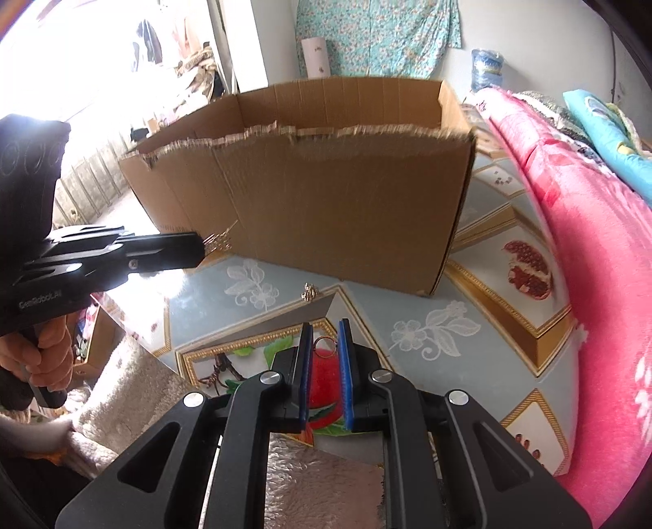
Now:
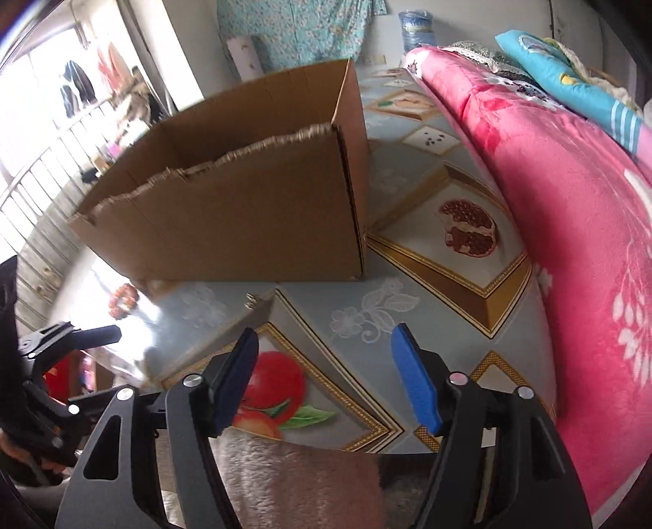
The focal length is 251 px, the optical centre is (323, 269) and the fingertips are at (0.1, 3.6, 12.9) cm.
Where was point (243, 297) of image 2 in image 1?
[300, 285]
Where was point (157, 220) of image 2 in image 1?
[234, 178]
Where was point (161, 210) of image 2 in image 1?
[244, 168]
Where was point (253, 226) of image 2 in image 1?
[343, 212]
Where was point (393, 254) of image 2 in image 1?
[460, 279]
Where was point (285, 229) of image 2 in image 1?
[377, 224]
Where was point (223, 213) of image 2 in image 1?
[317, 189]
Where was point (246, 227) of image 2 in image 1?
[335, 211]
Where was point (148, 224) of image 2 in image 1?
[220, 181]
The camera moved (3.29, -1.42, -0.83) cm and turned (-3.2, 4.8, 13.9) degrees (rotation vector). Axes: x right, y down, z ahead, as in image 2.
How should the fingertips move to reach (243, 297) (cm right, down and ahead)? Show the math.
Same point in image 1: (300, 285)
Lens distortion: too large to triangulate
Depth by eye ≈ 19.1 cm
Right of the camera ≈ -6.3 cm
Down from the camera ≈ 2.2 cm
From the fingertips = (right, down, depth) − fingertips = (-6.3, 2.2, 19.1) − (0.1, 3.6, 12.9) = (-6.4, -1.4, 6.2) cm
Would closing now pinch that exact spot? no
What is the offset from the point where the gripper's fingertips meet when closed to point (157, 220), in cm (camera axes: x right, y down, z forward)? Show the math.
Same point in image 1: (234, 178)
Lens distortion: too large to triangulate
Depth by eye ≈ 13.9 cm
Right of the camera ≈ -11.1 cm
Down from the camera ≈ -3.3 cm
From the fingertips = (right, down, depth) − fingertips = (-11.1, -3.3, 13.9) − (0.1, 3.6, 12.9) = (-11.2, -6.9, 1.0) cm
Would closing now pinch that exact spot? no
